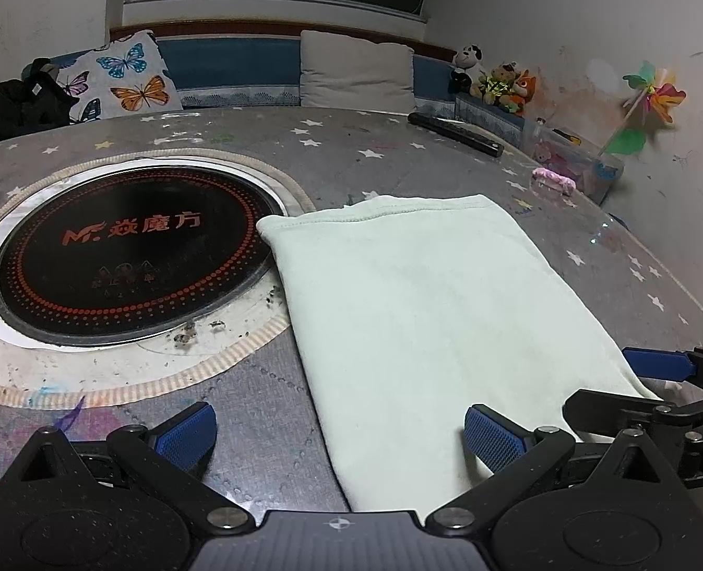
The black remote is how far from the camera? Round it.
=> 57 cm
Tell me the distance from the viewpoint to the spot at column 236, row 126. Round it.
=> 45 cm
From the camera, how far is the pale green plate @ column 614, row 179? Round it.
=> There isn't a pale green plate in this view.
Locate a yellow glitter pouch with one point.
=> This image doesn't seem to have a yellow glitter pouch in it.
